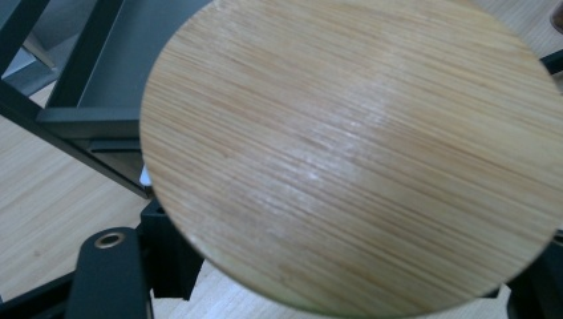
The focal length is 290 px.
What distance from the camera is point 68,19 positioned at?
1.662 meters

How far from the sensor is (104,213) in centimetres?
27.9

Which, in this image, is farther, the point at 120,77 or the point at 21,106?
the point at 120,77

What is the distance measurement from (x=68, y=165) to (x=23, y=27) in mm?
197

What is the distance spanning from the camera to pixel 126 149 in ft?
0.548

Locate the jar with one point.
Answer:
[345,153]

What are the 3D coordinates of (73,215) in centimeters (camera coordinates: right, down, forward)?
(-20.4, 5.5, 28.0)

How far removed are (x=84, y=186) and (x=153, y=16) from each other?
187 mm

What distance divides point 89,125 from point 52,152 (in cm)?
22.0

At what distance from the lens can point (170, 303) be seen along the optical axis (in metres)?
0.251

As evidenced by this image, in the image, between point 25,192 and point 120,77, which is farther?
point 25,192

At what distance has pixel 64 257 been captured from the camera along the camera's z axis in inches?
10.35

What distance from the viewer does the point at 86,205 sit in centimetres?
28.4

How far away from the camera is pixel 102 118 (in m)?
0.152

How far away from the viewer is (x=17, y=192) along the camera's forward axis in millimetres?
297

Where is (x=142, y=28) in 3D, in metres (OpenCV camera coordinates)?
(-0.105, -0.100, 0.217)

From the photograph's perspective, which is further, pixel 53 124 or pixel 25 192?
pixel 25 192

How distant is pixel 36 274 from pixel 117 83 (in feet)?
0.655
